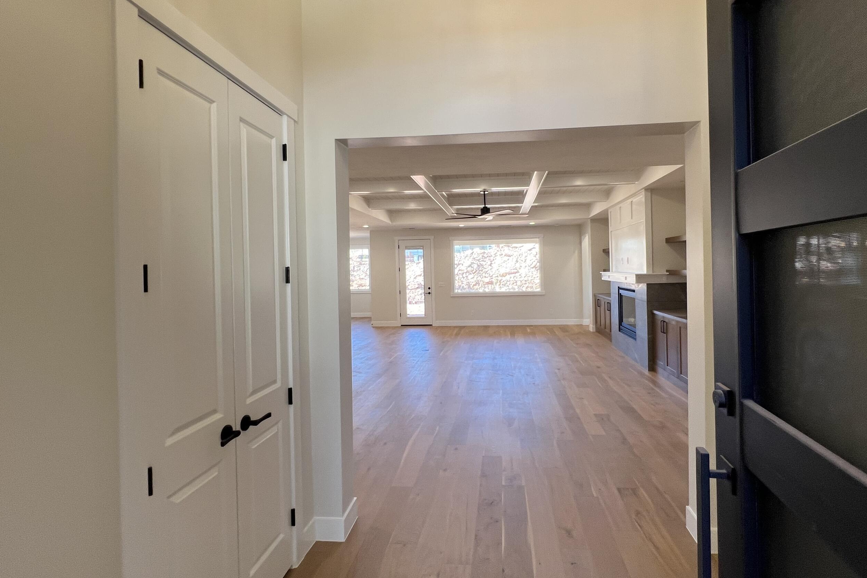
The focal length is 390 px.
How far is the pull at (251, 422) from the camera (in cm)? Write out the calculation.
Endpoints: (239, 426), (271, 412)
Physical size ≈ 16.1 cm
Apparent size = √((271 - 239)² + (426 - 412)²) = 35 px
Depth = focal length × physical size / apparent size = 390 × 16.1 / 35 = 179.4 cm
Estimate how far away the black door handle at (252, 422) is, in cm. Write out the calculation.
Endpoints: (239, 427), (271, 413)
Physical size ≈ 16.3 cm
Apparent size = √((271 - 239)² + (427 - 413)²) = 35 px
Depth = focal length × physical size / apparent size = 390 × 16.3 / 35 = 181.6 cm
